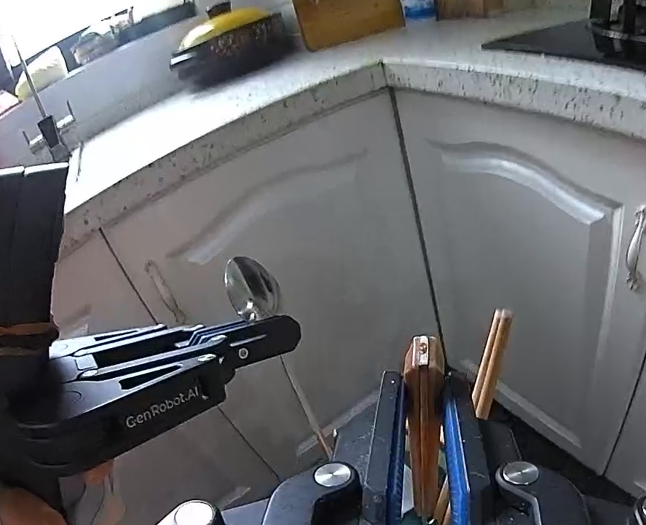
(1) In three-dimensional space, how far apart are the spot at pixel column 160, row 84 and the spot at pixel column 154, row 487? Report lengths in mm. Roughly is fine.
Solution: I get 872 millimeters.
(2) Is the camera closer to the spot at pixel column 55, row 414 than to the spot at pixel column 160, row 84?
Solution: Yes
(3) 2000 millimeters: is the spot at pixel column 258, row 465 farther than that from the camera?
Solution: No
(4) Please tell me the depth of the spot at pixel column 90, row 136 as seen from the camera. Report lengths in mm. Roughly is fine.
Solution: 941 millimeters or so.
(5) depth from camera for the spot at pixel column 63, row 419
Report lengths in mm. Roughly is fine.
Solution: It's roughly 120 millimeters from the lens.
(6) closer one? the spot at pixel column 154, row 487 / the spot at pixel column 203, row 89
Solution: The spot at pixel column 154, row 487 is nearer the lens.
